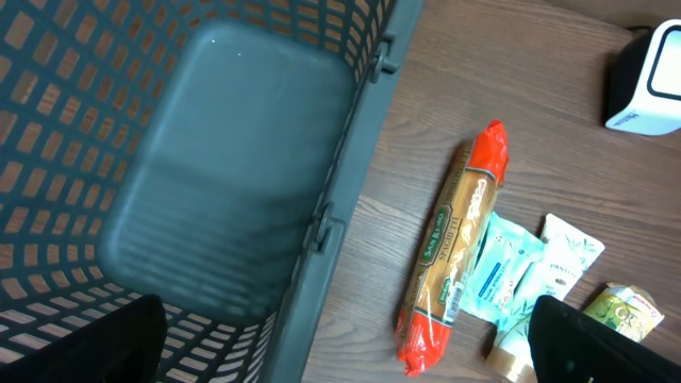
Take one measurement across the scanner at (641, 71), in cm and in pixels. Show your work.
Actual size ≈ 13.0 cm
Edges: (641, 35), (641, 134)
Size in pixels = 134 - 35 = 99 px
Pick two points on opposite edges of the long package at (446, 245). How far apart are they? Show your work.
Actual size ≈ 6.4 cm
Edges: (421, 237), (473, 255)
Size in pixels = sqrt((473 - 421)^2 + (255 - 237)^2) = 55 px
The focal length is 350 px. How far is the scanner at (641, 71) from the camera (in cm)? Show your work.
Distance from the camera = focal length * actual size / size in pixels = 350 * 13.0 / 99 = 46.0 cm
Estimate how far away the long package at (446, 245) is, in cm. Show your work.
Distance from the camera = focal length * actual size / size in pixels = 350 * 6.4 / 55 = 40.7 cm
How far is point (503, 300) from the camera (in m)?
0.414
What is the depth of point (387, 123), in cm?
47.9
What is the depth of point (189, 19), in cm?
42.8
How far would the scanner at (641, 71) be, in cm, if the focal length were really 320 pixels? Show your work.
Distance from the camera = focal length * actual size / size in pixels = 320 * 13.0 / 99 = 42.0 cm
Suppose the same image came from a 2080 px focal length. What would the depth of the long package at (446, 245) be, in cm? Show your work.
Distance from the camera = focal length * actual size / size in pixels = 2080 * 6.4 / 55 = 242.0 cm
